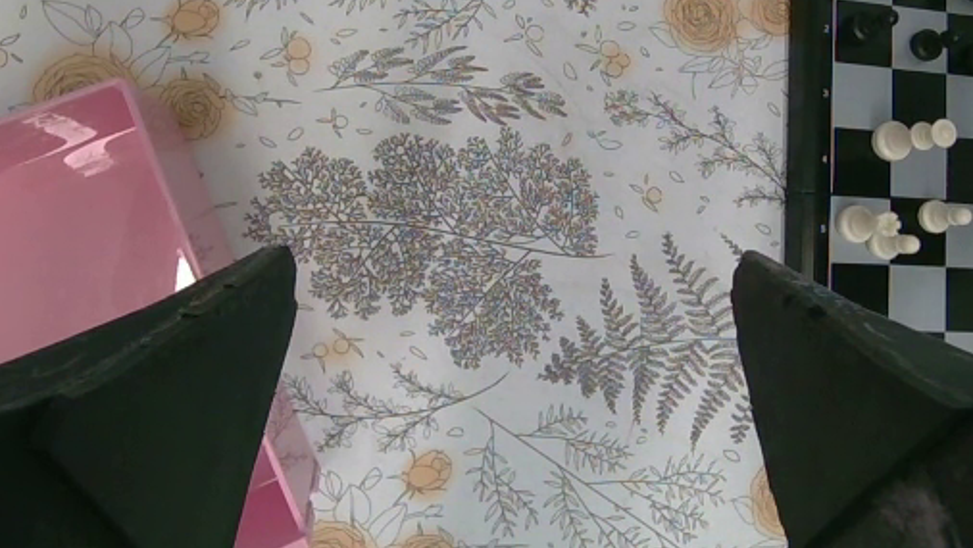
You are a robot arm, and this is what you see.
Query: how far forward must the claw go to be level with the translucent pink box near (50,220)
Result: 3.8 inches
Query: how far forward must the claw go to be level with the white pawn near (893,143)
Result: 6.3 inches
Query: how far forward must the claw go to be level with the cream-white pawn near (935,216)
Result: 5.4 inches
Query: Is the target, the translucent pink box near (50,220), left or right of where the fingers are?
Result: left
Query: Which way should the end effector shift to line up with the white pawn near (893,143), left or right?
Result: right
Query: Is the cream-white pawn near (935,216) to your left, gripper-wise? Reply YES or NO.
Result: NO
